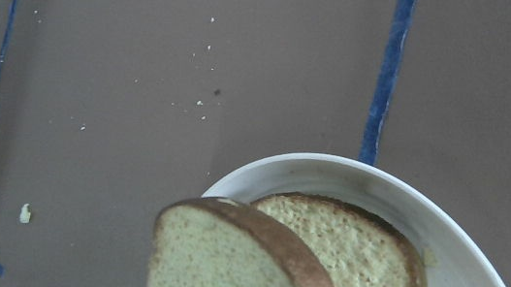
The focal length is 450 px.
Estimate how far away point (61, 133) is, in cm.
38.3
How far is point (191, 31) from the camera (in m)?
0.313
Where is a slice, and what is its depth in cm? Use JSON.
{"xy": [231, 273], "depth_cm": 15.6}
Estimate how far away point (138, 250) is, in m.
0.316
